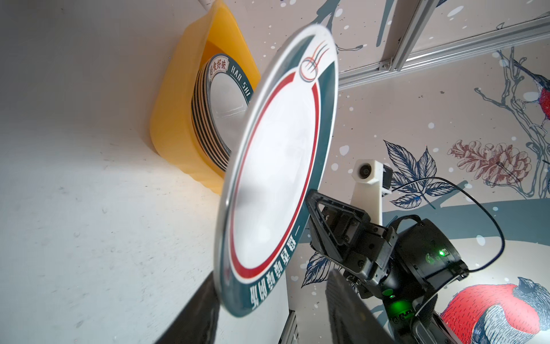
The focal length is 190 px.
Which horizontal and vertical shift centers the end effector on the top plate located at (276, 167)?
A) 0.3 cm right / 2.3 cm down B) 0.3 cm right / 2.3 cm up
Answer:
B
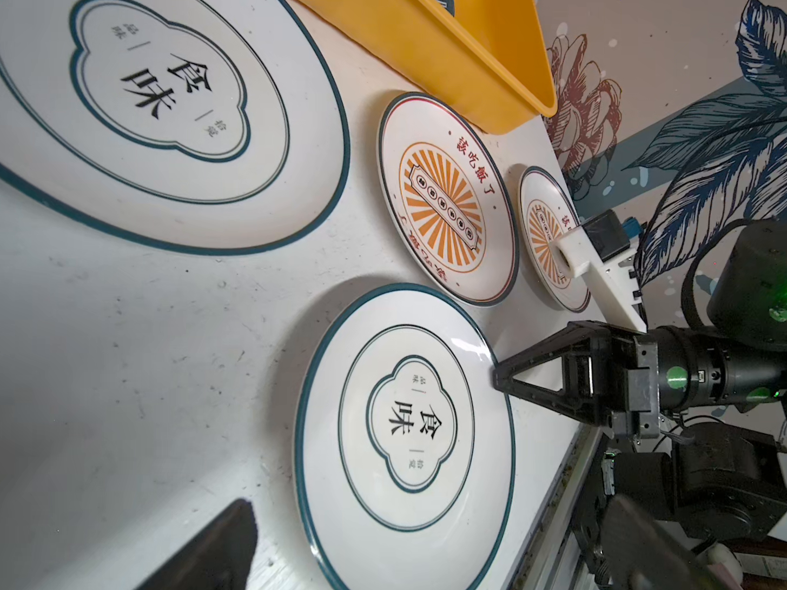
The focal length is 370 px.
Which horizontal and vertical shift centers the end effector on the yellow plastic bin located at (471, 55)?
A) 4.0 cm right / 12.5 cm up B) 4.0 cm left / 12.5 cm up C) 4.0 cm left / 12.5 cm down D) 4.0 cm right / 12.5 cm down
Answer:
A
